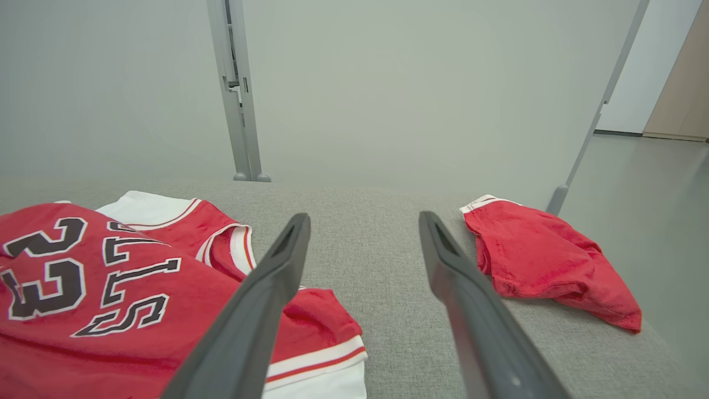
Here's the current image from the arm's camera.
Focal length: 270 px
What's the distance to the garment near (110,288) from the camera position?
8.4 inches
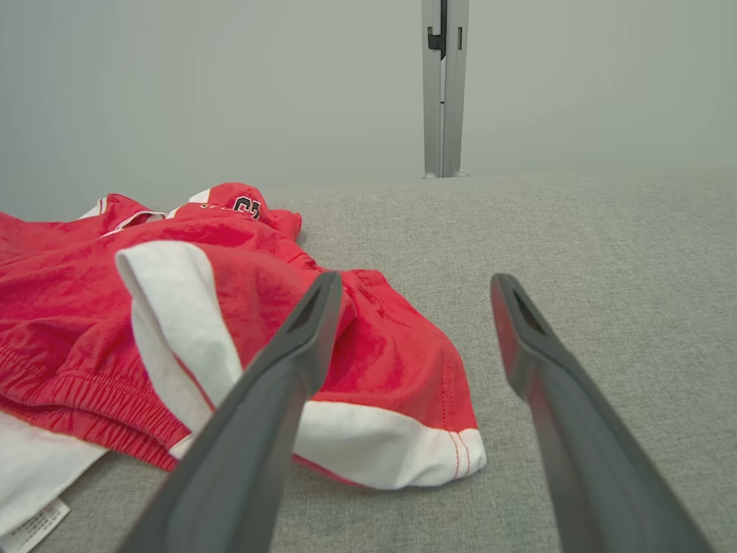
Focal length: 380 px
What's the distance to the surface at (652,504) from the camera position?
2.0 inches
